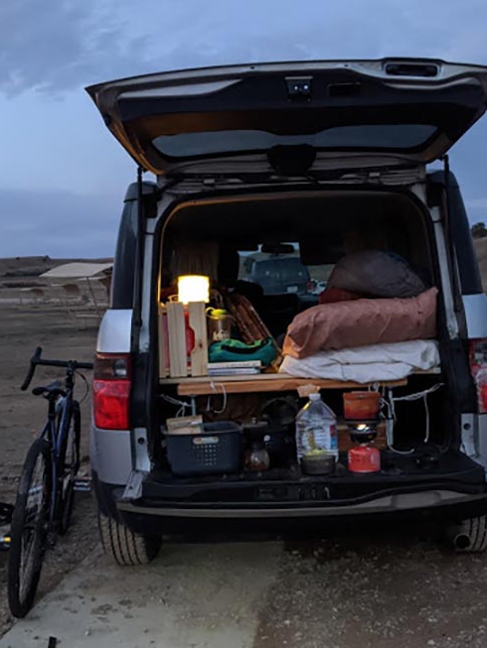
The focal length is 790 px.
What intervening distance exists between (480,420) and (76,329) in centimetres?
1962

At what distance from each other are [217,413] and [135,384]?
844 millimetres

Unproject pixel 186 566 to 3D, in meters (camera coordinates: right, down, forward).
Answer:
(-0.32, 1.34, 4.28)

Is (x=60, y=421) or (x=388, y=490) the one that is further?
(x=60, y=421)

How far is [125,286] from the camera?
152 inches

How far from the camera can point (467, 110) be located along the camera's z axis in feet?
11.3

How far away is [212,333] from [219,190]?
3.27 ft

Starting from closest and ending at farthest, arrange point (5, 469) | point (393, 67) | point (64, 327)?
1. point (393, 67)
2. point (5, 469)
3. point (64, 327)

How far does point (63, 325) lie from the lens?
23757 millimetres

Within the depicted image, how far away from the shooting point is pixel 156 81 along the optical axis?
329 centimetres

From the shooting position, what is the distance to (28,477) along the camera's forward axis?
3866 mm

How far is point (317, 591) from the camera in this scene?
387 cm

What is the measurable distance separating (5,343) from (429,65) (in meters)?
16.5

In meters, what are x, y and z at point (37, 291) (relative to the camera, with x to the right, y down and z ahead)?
(-11.06, -1.75, 42.46)

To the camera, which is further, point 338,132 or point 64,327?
point 64,327

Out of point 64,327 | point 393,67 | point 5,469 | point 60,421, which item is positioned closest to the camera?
point 393,67

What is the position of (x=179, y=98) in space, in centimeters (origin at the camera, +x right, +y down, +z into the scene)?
(-27, -94, 332)

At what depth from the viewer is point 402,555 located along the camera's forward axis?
4.31 meters

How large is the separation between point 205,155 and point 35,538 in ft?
6.86

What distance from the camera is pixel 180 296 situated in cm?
468

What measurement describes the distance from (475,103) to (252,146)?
1094 mm

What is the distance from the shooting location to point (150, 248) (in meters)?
3.92

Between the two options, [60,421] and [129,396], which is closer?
[129,396]
